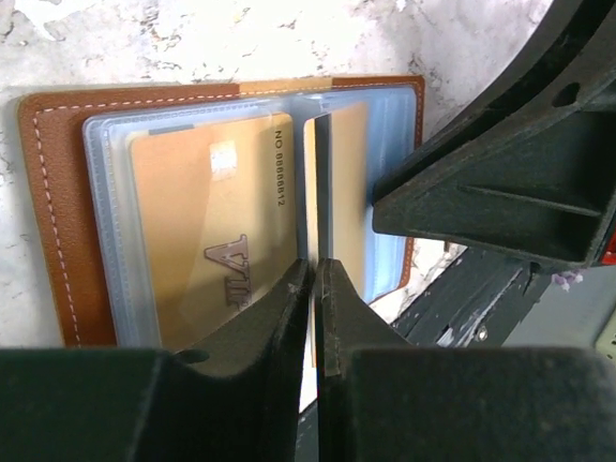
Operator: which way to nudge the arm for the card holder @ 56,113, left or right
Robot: left
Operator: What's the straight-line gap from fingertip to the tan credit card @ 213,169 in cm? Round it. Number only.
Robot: 4
